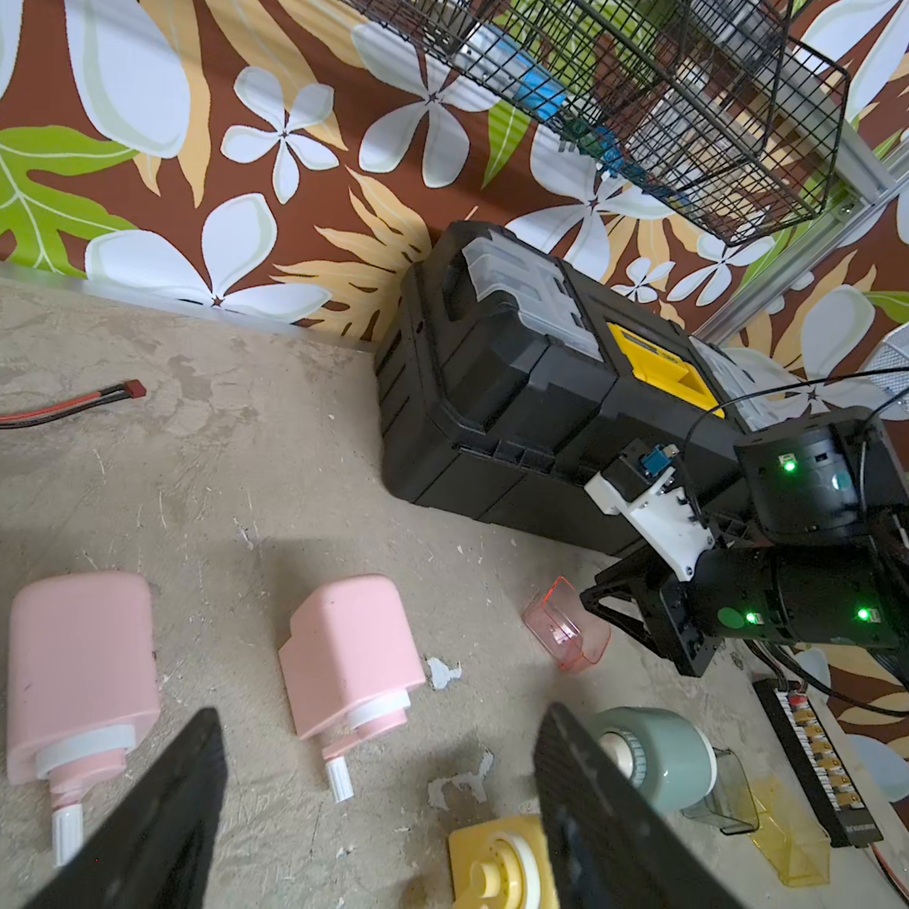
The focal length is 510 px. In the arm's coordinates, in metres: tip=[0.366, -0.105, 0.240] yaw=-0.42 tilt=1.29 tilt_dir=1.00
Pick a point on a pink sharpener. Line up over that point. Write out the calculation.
Pink sharpener: at (83, 664)
Where the gripper would land: (159, 888)
Error right in the image ≈ -0.062 m
Error up in the image ≈ 0.056 m
Image right, in the arm's axes = (cos(yaw), sin(yaw)) = (cos(-0.42), sin(-0.42)) = (0.913, -0.408)
Image up, in the arm's axes = (-sin(yaw), cos(yaw)) = (0.408, 0.913)
Move = error right × image right + error up × image up = -0.062 × (0.913, -0.408) + 0.056 × (0.408, 0.913) = (-0.034, 0.076) m
New position = tip + move = (0.366, -0.105) + (-0.034, 0.076) = (0.332, -0.029) m
Length of the move = √((-0.034)² + 0.076²) = 0.083 m
Already lined up (within 0.02 m)? 0.083 ≥ 0.02, so no
